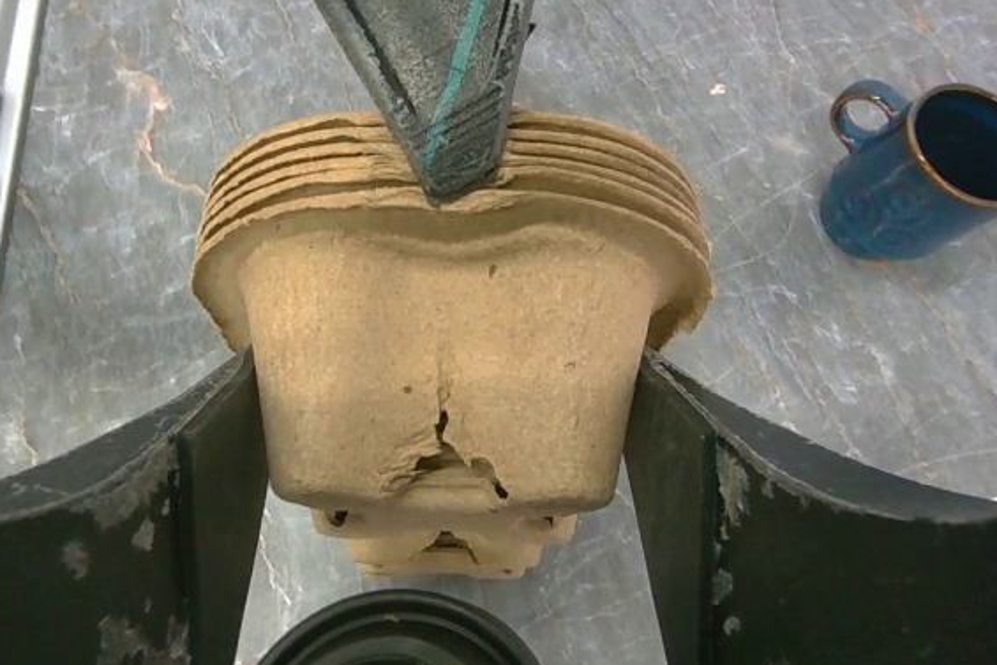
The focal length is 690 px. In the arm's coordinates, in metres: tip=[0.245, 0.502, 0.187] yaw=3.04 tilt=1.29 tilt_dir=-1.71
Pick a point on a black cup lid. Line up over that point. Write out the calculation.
Black cup lid: pixel (387, 637)
Where the gripper would land: (451, 364)
Error right in the picture ≈ -0.010 m
Error up in the picture ≈ -0.056 m
Picture right, in the arm's axes = (cos(yaw), sin(yaw)) = (cos(3.04), sin(3.04)) = (-0.995, 0.101)
Picture up, in the arm's axes = (-sin(yaw), cos(yaw)) = (-0.101, -0.995)
Move = error right · picture right + error up · picture up = -0.010 · (-0.995, 0.101) + (-0.056) · (-0.101, -0.995) = (0.016, 0.055) m
Goal = tip + move = (0.245, 0.502) + (0.016, 0.055) = (0.261, 0.557) m
Distance to move = √(0.016² + 0.055²) = 0.057 m
Lined up before the move (within 0.02 m)? 0.057 ≥ 0.02, so no
